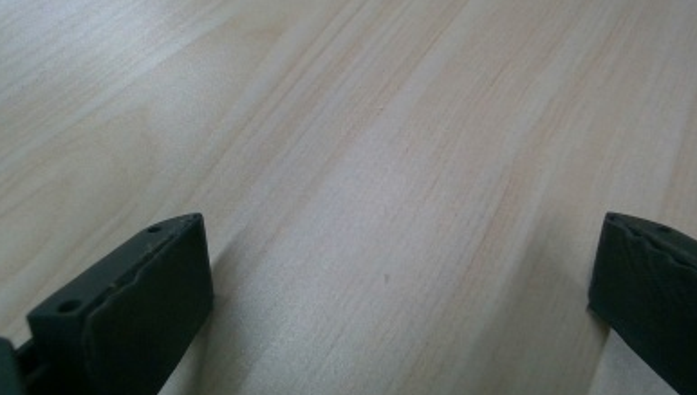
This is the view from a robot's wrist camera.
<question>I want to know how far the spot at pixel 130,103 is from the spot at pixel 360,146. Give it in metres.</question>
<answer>0.076 metres</answer>
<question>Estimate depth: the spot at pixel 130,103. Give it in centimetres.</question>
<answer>12.9 centimetres</answer>
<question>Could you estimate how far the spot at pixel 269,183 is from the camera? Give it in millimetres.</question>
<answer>114 millimetres</answer>
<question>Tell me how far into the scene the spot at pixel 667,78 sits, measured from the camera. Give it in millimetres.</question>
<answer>127 millimetres</answer>
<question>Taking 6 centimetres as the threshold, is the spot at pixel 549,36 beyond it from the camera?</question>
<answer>Yes</answer>
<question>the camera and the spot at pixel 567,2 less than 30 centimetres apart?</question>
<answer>Yes</answer>
